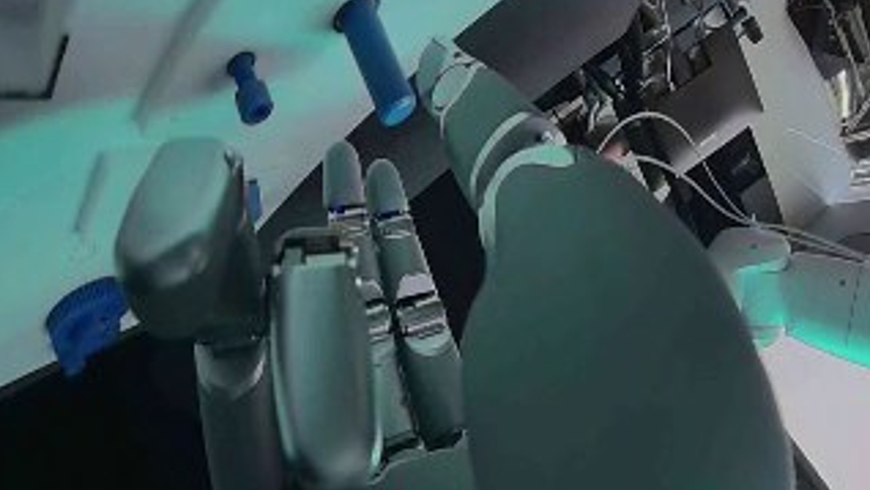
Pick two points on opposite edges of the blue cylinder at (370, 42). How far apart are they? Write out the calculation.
True span ≈ 4.4 cm
Endpoints: (352, 2), (405, 116)
Apparent span = √((405 - 352)² + (116 - 2)²) = 126 px
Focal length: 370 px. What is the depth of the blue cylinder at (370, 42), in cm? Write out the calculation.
Distance from the camera = focal length × true span / apparent span = 370 × 4.4 / 126 = 12.9 cm
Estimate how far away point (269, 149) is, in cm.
18.4
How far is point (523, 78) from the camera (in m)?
0.437
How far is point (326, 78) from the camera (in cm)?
16.4
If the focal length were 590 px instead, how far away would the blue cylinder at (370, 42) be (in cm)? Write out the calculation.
Distance from the camera = focal length × true span / apparent span = 590 × 4.4 / 126 = 20.6 cm
